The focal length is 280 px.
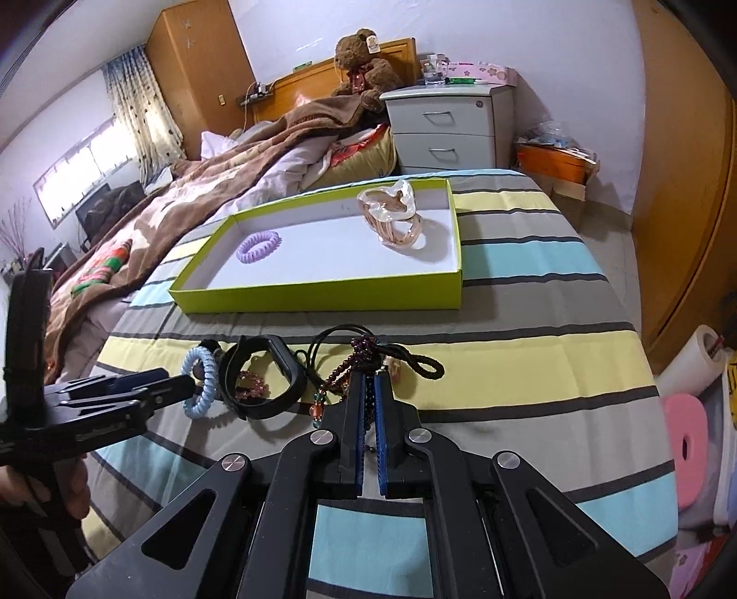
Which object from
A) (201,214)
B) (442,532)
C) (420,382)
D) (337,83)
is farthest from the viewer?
(337,83)

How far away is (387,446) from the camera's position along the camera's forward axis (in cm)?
7.3

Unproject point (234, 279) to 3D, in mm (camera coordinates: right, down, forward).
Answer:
(-141, -32, 280)

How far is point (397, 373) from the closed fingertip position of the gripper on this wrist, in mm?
41

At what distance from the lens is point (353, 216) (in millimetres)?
308

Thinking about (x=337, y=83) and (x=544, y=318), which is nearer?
(x=544, y=318)

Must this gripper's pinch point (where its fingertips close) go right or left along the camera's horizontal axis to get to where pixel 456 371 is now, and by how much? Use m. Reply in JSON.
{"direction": "right", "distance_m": 0.052}

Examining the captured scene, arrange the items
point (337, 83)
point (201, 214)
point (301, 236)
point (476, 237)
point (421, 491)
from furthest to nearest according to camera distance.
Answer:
point (337, 83), point (201, 214), point (301, 236), point (476, 237), point (421, 491)

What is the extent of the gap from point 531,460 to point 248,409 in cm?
15.7

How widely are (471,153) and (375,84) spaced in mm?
505

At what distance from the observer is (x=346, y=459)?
0.232 feet

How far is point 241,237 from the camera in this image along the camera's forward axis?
0.352m

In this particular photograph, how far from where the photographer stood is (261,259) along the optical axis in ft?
0.961

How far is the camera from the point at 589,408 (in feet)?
0.382

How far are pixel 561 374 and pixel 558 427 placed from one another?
3.4cm

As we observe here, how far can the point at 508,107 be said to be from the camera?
0.800m

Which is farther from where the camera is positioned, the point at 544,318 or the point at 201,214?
the point at 201,214

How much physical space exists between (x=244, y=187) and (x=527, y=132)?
1.151 metres

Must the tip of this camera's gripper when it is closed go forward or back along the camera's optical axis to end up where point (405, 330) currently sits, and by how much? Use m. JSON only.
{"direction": "forward", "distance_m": 0.060}

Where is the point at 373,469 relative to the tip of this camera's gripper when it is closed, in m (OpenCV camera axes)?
(0.002, 0.047, 0.003)

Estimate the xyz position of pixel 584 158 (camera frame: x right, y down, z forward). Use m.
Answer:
(0.826, -0.573, 0.721)

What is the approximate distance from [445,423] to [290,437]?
9.0 centimetres

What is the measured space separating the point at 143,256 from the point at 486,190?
0.831m

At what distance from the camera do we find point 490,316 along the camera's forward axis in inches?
7.05

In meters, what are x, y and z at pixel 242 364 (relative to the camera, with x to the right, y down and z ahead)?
(-0.088, 0.039, 0.185)

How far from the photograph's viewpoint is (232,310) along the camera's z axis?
24.2 centimetres

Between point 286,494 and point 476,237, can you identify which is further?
point 476,237
